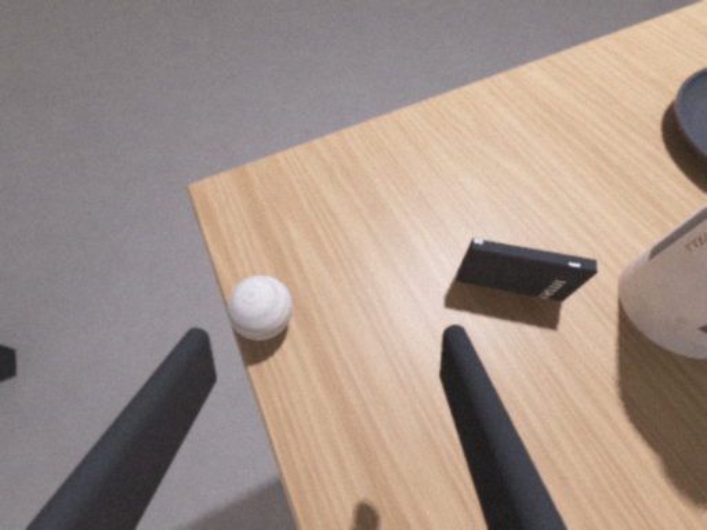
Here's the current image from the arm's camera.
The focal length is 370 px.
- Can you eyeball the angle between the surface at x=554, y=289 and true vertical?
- approximately 0°
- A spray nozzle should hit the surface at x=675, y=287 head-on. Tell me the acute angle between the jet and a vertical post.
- approximately 90°
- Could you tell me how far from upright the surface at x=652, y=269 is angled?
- approximately 0°
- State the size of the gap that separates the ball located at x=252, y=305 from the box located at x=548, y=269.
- approximately 88 millimeters
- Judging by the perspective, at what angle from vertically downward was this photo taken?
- approximately 29°
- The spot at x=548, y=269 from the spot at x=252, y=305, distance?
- approximately 137 millimeters
